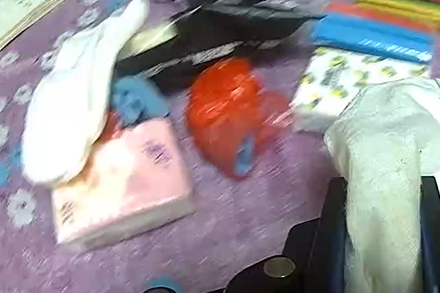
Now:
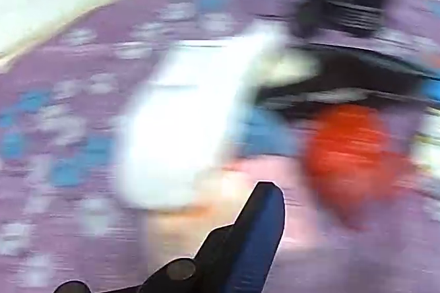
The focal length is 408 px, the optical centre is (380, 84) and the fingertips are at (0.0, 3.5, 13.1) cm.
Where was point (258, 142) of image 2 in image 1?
[136, 108]
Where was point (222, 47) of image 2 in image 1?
[98, 32]
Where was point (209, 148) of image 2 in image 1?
[87, 120]
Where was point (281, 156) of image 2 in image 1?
[161, 118]
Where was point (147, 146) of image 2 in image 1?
[36, 126]
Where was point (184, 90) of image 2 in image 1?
[65, 75]
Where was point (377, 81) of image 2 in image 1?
[249, 31]
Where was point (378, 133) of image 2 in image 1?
[256, 81]
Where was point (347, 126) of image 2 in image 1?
[222, 79]
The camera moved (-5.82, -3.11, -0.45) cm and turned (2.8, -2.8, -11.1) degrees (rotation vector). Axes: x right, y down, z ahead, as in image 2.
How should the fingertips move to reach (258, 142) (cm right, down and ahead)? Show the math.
In image 1: (136, 108)
Lens distortion: too large to triangulate
Depth by eye ≈ 19.9 cm
Right of the camera ≈ -6.1 cm
Down from the camera ≈ 2.9 cm
From the fingertips = (right, down, depth) − fingertips = (-6.1, 2.9, 19.9) − (0.0, 3.5, 13.1) = (-6.1, -0.6, 6.8) cm
Between the fingers? no
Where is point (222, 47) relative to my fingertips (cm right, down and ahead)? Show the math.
In image 1: (98, 32)
Lens distortion: too large to triangulate
Depth by eye ≈ 19.8 cm
Right of the camera ≈ -8.1 cm
Down from the camera ≈ -1.9 cm
From the fingertips = (right, down, depth) − fingertips = (-8.1, -1.9, 19.8) − (0.0, 3.5, 13.1) = (-8.1, -5.4, 6.7) cm
Between the fingers? no
